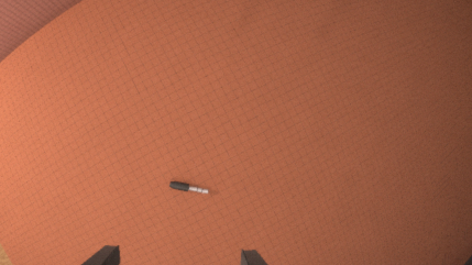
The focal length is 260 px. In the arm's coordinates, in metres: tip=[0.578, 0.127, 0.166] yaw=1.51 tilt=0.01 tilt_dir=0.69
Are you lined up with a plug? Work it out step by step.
Plug: pixel (186, 187)
Going straight down, the gripper lands at: (190, 182)
Error right in the image ≈ -0.005 m
Error up in the image ≈ -0.005 m
Image right, in the arm's axes = (cos(yaw), sin(yaw)) = (cos(1.51), sin(1.51)) = (0.061, 0.998)
Image up, in the arm's axes = (-sin(yaw), cos(yaw)) = (-0.998, 0.061)
Move = error right * image right + error up * image up = -0.005 * (0.061, 0.998) + (-0.005) * (-0.998, 0.061) = (0.005, -0.005) m
Goal = tip + move = (0.578, 0.127) + (0.005, -0.005) = (0.583, 0.122) m
Length of the move = sqrt(0.005^2 + (-0.005)^2) = 0.007 m
Lined up (within 0.02 m)? 0.007 < 0.02, so yes
